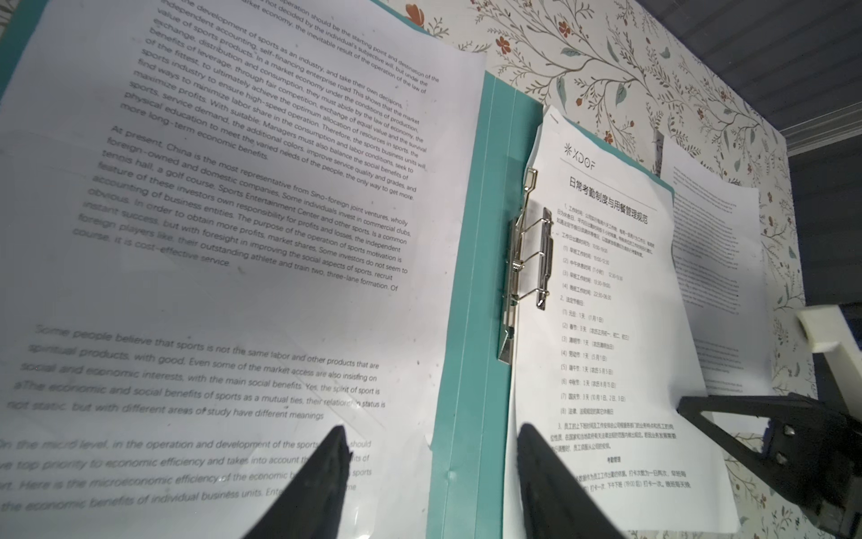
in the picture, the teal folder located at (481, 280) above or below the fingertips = above
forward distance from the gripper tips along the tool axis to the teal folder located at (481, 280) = 0.123 m
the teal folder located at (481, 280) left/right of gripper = right
